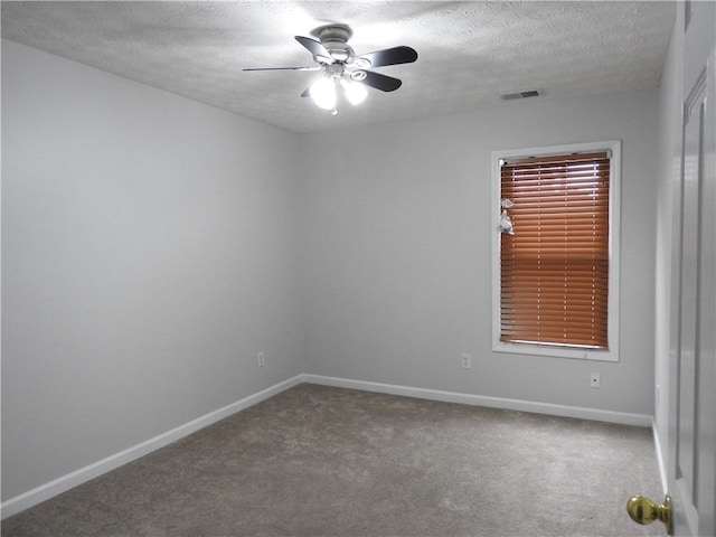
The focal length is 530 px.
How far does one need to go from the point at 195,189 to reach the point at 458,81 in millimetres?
2100

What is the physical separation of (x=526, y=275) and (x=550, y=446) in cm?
138

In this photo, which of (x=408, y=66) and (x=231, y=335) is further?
(x=231, y=335)

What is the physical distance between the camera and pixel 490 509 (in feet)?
9.41

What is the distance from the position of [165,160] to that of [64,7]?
1442 millimetres

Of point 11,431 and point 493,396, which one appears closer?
point 11,431

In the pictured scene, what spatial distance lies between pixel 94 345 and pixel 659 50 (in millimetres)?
3832

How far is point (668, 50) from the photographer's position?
10.1 ft

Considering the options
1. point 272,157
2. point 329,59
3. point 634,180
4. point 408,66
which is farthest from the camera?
point 272,157

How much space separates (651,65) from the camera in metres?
3.38

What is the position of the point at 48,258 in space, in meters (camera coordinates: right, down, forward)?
(-1.77, -0.05, 3.05)

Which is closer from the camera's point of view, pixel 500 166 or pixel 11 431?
pixel 11 431

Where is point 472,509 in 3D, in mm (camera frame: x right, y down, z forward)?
(616, 1294, 2871)

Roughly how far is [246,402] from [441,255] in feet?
6.98

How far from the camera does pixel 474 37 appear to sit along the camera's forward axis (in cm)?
289

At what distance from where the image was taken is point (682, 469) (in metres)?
0.96

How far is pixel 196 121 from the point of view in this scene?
4.10m

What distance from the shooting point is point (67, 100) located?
124 inches

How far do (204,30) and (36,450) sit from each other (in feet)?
8.14

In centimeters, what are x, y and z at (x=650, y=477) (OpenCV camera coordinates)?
(176, 126, 323)

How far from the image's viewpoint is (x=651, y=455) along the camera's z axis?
3514 millimetres

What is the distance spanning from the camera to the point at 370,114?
4586mm

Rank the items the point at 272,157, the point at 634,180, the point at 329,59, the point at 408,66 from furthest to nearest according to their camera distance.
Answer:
the point at 272,157
the point at 634,180
the point at 408,66
the point at 329,59
